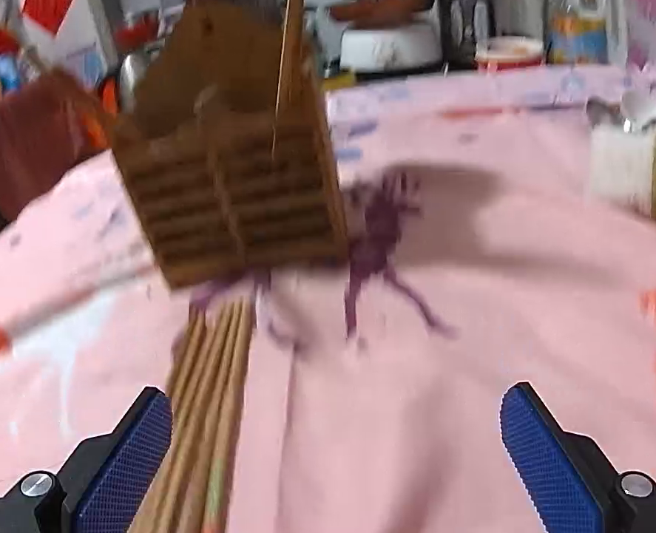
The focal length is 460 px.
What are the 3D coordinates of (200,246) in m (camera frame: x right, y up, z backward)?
(-0.091, 0.014, -0.319)

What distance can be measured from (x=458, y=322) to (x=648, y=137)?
0.20m

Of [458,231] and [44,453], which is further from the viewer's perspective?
[458,231]

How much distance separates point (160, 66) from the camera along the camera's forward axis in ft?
0.99

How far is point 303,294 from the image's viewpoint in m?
0.29

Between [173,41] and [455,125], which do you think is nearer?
[173,41]

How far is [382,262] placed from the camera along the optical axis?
1.009 feet

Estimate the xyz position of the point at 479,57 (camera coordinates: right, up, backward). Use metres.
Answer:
(0.248, 0.345, -0.663)

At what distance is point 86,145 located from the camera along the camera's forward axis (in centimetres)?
199.8

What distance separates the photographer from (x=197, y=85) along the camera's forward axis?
31.0cm

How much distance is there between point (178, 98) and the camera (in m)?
0.31

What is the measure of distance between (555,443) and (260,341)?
0.676 ft

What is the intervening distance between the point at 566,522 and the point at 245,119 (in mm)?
267

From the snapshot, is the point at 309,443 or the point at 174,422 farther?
the point at 174,422

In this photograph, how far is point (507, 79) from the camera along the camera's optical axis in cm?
60.6

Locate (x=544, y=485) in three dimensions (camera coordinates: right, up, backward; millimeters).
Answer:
(46, -47, -82)

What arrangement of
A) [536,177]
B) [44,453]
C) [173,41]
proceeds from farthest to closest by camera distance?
[536,177]
[173,41]
[44,453]

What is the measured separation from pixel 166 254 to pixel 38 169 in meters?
1.83

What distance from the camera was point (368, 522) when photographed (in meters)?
0.16

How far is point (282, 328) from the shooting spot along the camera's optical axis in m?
0.27

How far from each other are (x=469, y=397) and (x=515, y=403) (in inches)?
3.95

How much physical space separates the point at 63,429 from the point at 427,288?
24.4 centimetres

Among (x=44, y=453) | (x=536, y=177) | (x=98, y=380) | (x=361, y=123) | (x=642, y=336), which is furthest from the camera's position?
(x=361, y=123)
